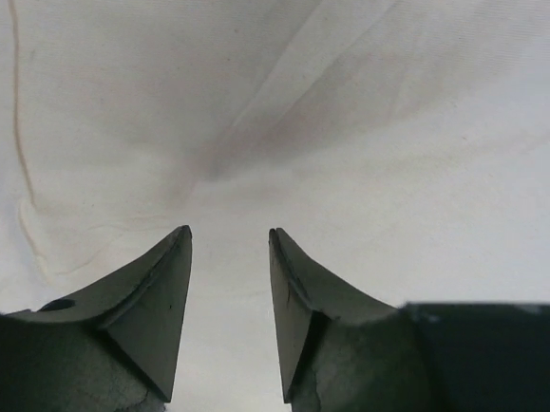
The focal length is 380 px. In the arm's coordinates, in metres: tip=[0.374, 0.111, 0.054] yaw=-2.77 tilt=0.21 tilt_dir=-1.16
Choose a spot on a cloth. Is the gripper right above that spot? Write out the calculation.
Cloth: at (352, 103)
Where the gripper would land: (235, 182)
Error right in the picture ≈ 0.047 m
Error up in the picture ≈ 0.042 m
Picture right, in the arm's axes = (cos(yaw), sin(yaw)) = (cos(-2.77), sin(-2.77)) = (-0.932, -0.363)
Picture up, in the arm's axes = (-sin(yaw), cos(yaw)) = (0.363, -0.932)
Move = error right × picture right + error up × picture up = 0.047 × (-0.932, -0.363) + 0.042 × (0.363, -0.932) = (-0.029, -0.056) m
New position = tip + move = (0.374, 0.111) + (-0.029, -0.056) = (0.345, 0.055) m
Length of the move = √((-0.029)² + (-0.056)²) = 0.063 m
Lined up (within 0.02 m)? 0.063 ≥ 0.02, so no
